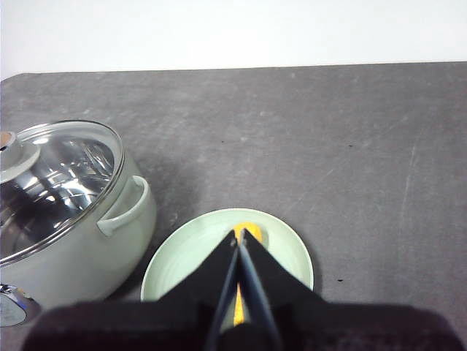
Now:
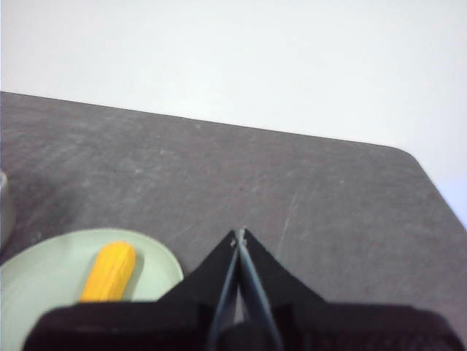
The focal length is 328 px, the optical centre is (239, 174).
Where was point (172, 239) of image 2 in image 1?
[289, 210]
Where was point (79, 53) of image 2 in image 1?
[166, 21]
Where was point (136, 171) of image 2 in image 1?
[242, 139]
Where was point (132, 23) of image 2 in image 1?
out of view
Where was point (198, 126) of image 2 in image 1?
[293, 75]
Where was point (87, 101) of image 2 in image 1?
[181, 67]
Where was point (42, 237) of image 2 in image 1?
[179, 217]
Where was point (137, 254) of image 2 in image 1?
[261, 229]
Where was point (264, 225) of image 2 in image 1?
[382, 187]
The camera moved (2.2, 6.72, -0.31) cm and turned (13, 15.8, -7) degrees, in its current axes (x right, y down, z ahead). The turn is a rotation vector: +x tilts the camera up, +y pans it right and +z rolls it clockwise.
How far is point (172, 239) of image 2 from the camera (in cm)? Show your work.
Match in image 1: (289, 210)
Lens distortion: small
Corrected for the turn = (289, 210) rotated by (-13, -15.8, 7) degrees = (188, 289)
Parallax in y = 289 − 239 = 50 px
Pixels from centre = 289 − 174 = 115 px
Depth = (focal length × move down − pixels from centre × move ahead) / parallax = (328 × 6.72 − 115 × (-0.31)) / 50 = (2204.16 − (-35.65)) / 50 = 2239.81 / 50 = 44.8 cm
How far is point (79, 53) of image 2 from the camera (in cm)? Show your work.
Match in image 1: (166, 21)
Lens distortion: small
Corrected for the turn = (166, 21) rotated by (-13, -15.8, 7) degrees = (89, 81)
Parallax in y = 81 − 53 = 28 px
Pixels from centre = 81 − 174 = -93 px
Depth = (focal length × move down − pixels from centre × move ahead) / parallax = (328 × 6.72 − (-93) × (-0.31)) / 28 = (2204.16 − 28.83) / 28 = 2175.33 / 28 = 77.7 cm
